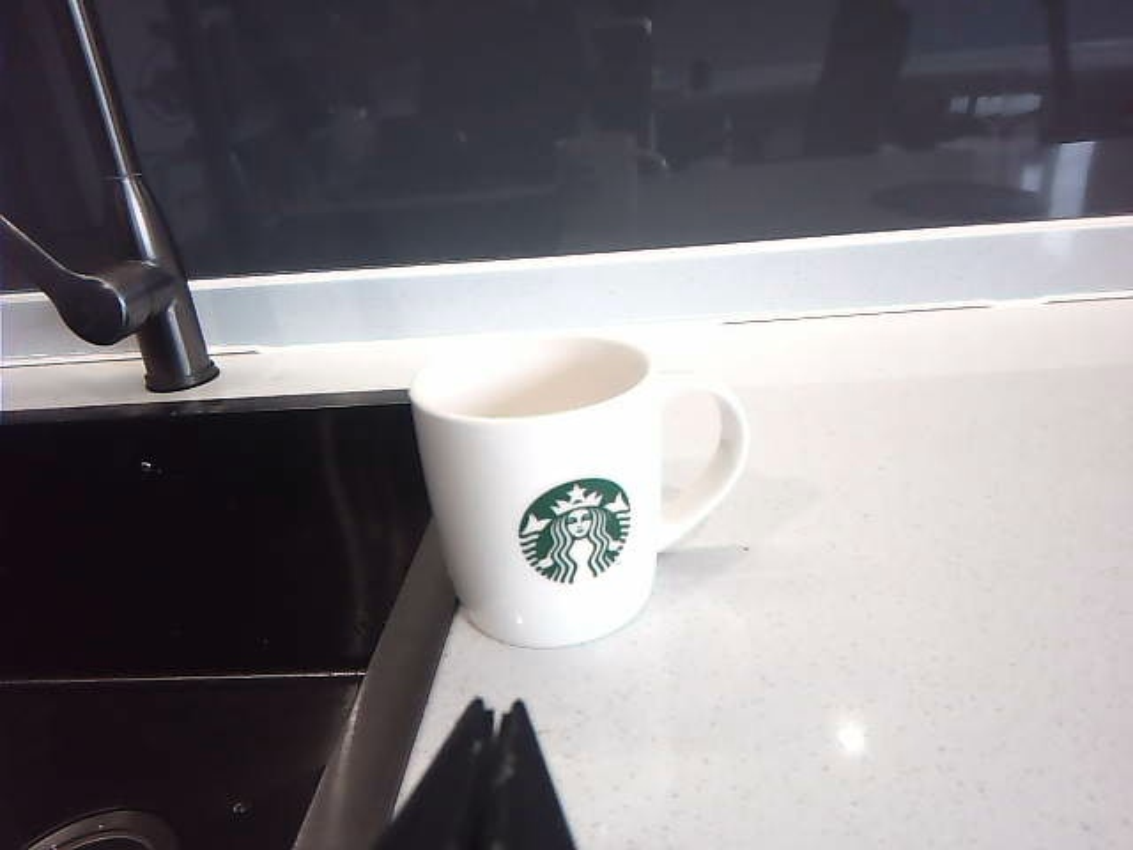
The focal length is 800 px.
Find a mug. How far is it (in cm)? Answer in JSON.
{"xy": [540, 429], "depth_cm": 24.1}
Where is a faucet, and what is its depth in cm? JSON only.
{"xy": [138, 296], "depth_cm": 50.1}
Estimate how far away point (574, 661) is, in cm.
27.3
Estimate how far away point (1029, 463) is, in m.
0.37
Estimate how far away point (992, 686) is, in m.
0.25
